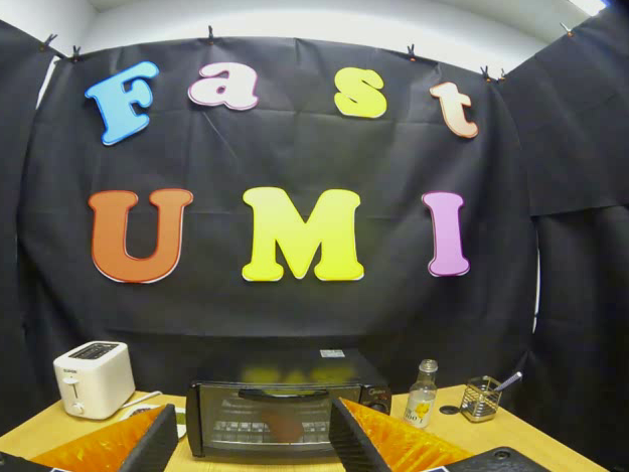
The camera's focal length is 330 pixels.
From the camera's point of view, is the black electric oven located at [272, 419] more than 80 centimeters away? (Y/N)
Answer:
N
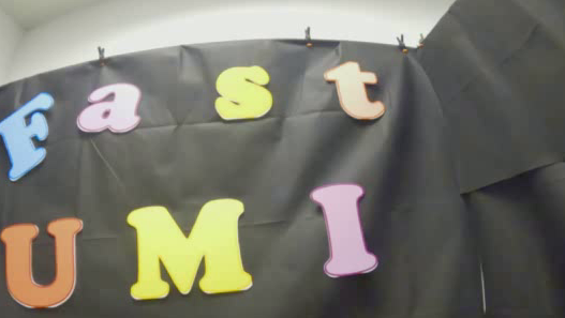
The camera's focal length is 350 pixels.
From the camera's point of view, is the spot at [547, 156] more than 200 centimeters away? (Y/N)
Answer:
N
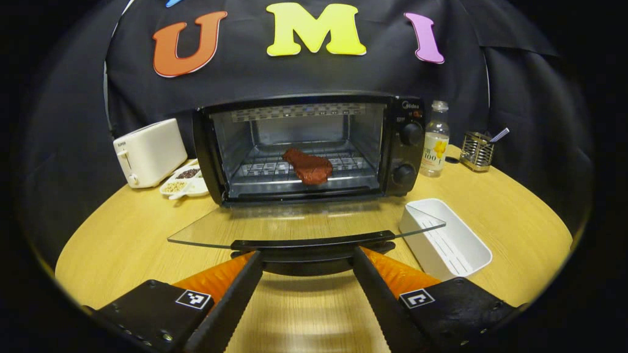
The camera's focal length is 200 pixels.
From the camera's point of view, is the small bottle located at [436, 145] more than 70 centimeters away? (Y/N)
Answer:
N
